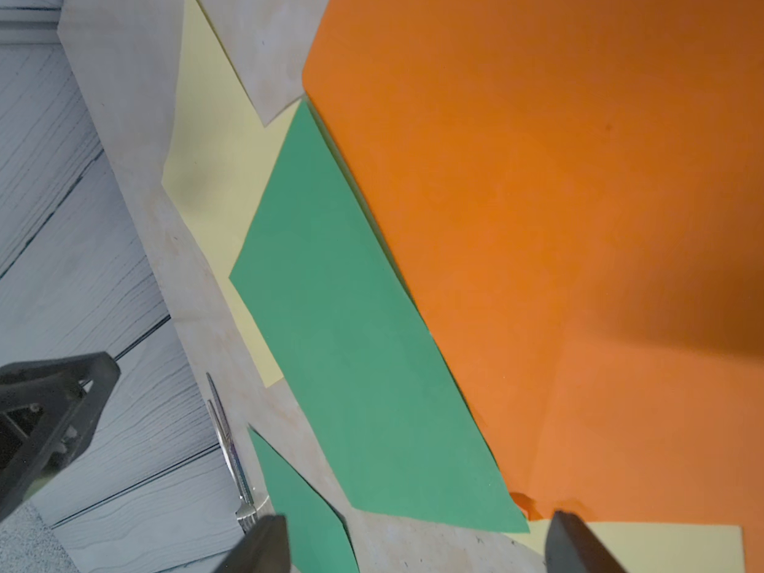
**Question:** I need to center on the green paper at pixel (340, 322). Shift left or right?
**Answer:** left

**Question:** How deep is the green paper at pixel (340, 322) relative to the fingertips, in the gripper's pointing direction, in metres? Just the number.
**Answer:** 0.137

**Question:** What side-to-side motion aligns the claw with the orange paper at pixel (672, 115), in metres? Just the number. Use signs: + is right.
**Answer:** +0.054

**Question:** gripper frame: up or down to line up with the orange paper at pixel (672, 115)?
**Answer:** up

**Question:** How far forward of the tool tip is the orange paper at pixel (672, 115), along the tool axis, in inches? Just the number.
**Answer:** 1.3

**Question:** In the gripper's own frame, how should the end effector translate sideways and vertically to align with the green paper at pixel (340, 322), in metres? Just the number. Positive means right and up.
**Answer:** [-0.047, -0.035]

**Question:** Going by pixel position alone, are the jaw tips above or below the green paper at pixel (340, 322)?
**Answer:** below

